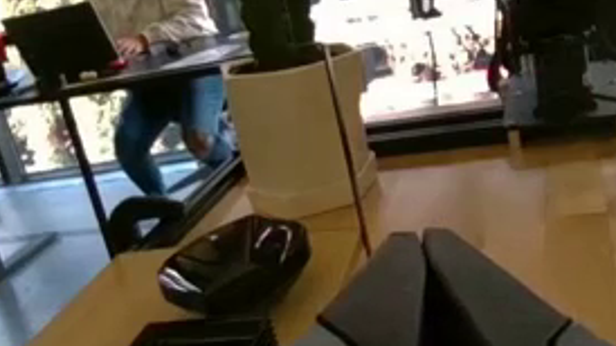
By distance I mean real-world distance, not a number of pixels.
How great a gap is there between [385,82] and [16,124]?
181.5cm

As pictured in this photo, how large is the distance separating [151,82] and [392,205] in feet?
4.623

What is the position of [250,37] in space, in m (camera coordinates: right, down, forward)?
(-0.051, -0.123, 0.656)

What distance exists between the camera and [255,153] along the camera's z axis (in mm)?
668

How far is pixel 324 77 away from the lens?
0.618m

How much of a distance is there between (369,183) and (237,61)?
0.173 meters

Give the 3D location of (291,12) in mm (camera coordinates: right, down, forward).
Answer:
(-14, -142, 638)

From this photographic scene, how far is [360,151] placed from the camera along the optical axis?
2.244 feet

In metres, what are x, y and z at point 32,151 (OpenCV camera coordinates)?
(-1.340, -0.109, 3.640)

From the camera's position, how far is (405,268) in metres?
0.089

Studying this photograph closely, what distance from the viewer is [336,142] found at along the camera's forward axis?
64.2cm

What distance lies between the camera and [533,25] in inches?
26.88

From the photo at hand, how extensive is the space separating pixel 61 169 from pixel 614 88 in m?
3.270

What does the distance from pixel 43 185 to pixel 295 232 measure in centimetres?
357.0

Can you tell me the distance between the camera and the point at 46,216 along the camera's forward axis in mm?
3283

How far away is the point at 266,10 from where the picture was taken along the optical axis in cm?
63.7

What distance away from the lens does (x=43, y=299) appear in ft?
8.268

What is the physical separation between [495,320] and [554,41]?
681 mm
